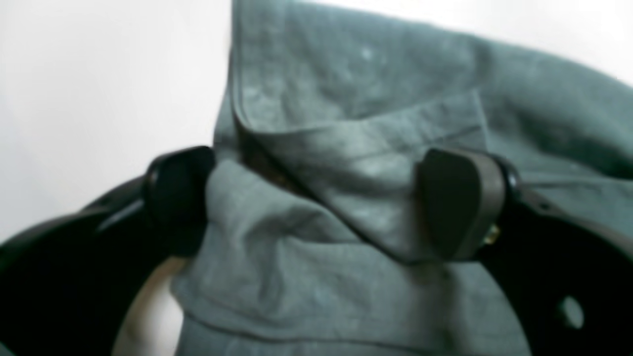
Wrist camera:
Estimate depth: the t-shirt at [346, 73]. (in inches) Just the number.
3.8
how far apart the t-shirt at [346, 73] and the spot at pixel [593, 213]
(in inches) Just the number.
4.4
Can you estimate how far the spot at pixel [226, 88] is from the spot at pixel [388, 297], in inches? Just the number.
3.8
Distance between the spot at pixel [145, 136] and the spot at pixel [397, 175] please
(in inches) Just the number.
4.0
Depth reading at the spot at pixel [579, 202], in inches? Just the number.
4.1
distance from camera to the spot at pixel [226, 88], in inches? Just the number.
3.9
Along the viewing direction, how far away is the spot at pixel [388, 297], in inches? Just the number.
3.7
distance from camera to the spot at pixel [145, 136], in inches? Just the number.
4.3
